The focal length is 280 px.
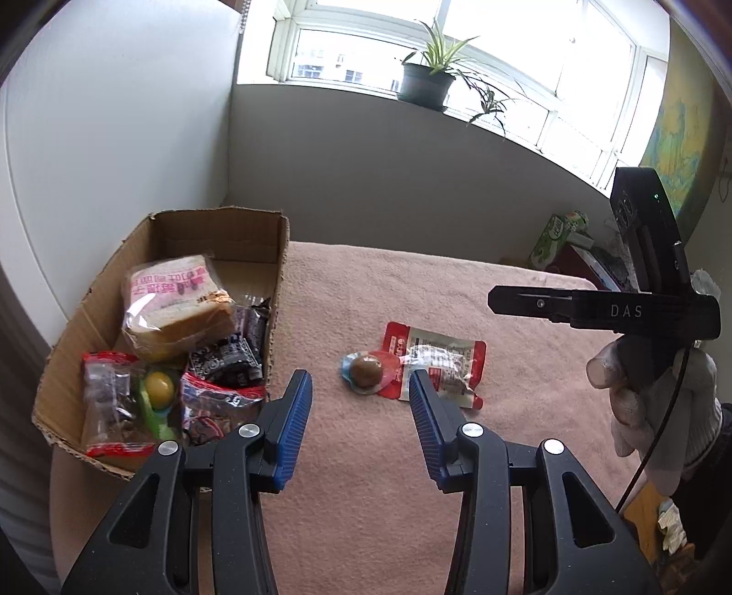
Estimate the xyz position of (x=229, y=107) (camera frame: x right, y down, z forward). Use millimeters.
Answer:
(-328, -493, 520)

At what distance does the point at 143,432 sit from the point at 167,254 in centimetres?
22.0

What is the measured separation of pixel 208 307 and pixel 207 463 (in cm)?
14.0

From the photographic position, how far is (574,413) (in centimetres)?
23.4

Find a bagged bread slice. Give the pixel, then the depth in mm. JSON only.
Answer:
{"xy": [176, 305], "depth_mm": 174}

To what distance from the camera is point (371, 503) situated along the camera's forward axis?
0.513 feet

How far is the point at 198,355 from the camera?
0.18 m

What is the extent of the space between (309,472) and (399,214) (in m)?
0.78

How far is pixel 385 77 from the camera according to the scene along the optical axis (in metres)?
1.08

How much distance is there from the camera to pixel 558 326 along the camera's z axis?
13.52 inches

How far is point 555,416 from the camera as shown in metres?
0.23

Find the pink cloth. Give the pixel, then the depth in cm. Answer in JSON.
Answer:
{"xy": [458, 284], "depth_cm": 35.7}

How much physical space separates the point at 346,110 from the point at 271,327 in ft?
2.14

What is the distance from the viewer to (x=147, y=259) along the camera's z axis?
0.24 m

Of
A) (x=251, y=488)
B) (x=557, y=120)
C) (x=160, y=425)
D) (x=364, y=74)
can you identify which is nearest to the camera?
(x=251, y=488)

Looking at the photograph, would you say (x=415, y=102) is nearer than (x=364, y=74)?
Yes

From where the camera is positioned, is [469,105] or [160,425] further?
[469,105]

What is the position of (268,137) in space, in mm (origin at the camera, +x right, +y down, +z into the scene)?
(-238, -431, 606)

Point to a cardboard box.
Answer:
(55,366)

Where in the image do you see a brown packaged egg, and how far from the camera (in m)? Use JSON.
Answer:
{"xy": [366, 371], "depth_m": 0.223}

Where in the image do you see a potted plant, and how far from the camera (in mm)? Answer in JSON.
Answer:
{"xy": [426, 83], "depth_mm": 551}

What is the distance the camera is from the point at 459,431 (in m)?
0.07
